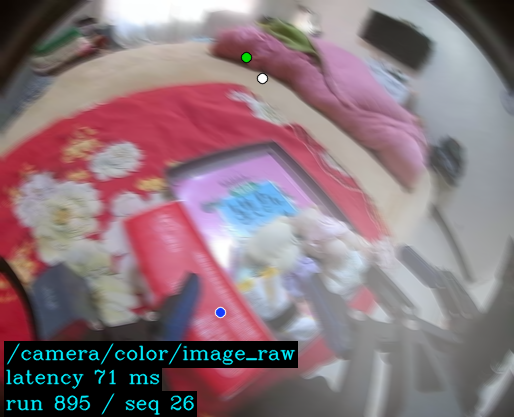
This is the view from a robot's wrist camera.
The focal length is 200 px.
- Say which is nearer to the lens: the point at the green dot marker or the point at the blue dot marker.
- The point at the blue dot marker
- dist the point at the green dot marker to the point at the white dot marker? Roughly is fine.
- 20 cm
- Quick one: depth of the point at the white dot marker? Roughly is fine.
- 69 cm
